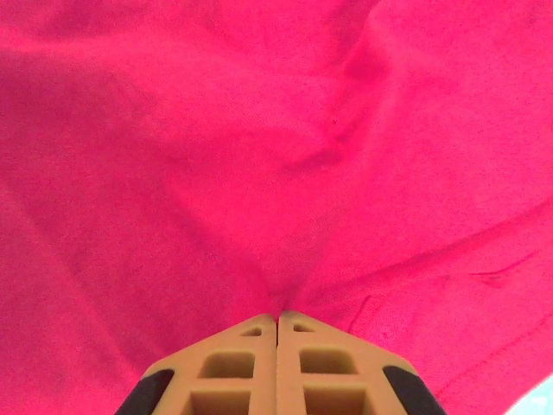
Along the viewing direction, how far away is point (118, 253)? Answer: 112 millimetres
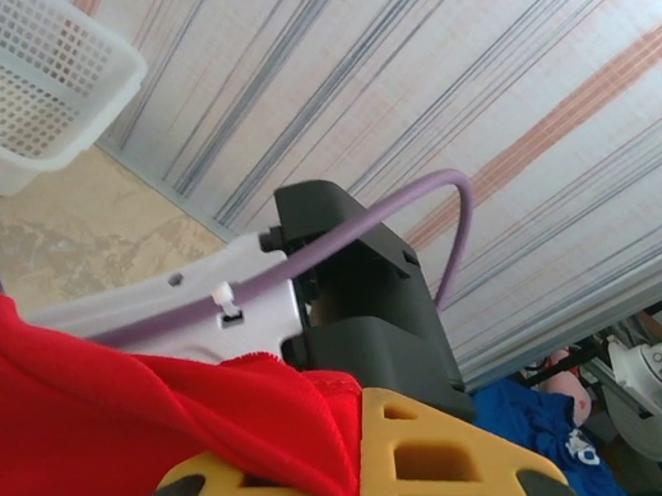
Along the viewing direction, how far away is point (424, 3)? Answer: 523 millimetres
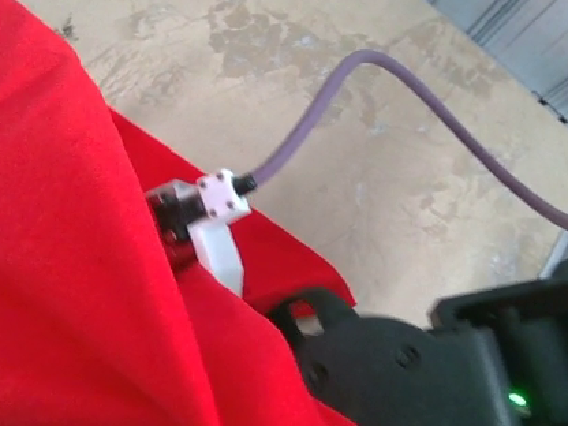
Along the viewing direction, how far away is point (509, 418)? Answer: 150 millimetres
